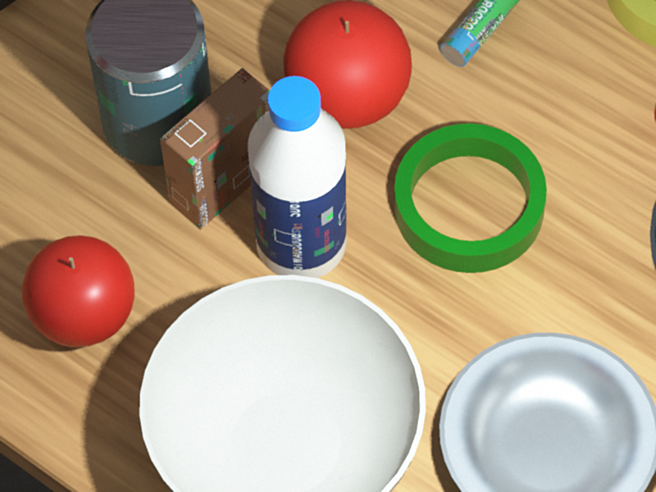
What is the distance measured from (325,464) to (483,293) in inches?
6.11

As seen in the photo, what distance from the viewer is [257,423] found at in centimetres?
140.5

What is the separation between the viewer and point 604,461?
1.390 meters

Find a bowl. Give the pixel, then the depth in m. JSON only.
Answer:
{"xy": [548, 419], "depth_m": 1.404}

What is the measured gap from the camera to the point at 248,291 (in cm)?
138.9

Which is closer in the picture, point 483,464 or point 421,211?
point 483,464

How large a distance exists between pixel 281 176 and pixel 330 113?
12.8cm

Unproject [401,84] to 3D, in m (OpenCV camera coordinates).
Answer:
(0.047, -0.104, 1.469)

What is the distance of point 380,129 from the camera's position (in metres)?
1.509

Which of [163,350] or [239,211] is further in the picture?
[239,211]

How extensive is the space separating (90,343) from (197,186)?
0.118m

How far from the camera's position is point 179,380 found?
1390mm

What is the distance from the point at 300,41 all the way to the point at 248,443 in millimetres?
261

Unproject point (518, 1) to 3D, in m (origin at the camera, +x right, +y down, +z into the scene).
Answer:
(0.129, -0.165, 1.545)

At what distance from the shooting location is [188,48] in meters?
1.410

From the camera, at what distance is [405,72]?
147.0cm

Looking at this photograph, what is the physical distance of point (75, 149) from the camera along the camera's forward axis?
150.5cm

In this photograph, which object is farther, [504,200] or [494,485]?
[504,200]
